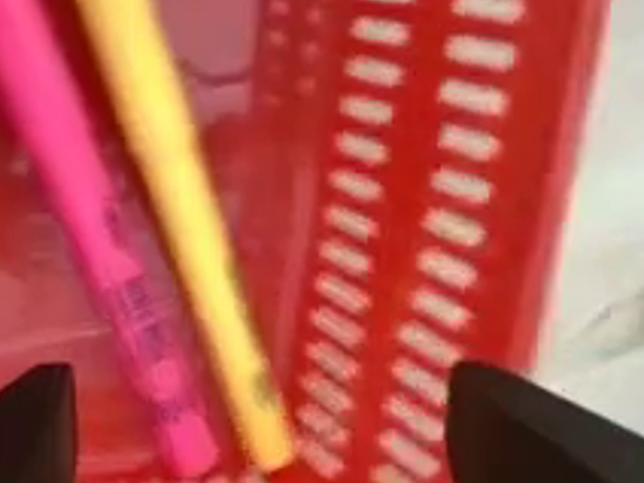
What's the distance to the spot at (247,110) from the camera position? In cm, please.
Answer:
It's 18.3 cm away.
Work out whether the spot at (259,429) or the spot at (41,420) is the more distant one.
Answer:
The spot at (259,429) is more distant.
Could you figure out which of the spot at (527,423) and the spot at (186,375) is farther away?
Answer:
The spot at (186,375), I'd say.
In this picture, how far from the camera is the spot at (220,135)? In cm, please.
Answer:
Close to 18.3 cm.
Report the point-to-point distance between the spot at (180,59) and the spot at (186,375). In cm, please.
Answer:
About 5.9 cm apart.
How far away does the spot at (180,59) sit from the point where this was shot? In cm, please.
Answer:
Looks like 17.4 cm.
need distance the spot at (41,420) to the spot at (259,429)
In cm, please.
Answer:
About 11.2 cm, straight-line.
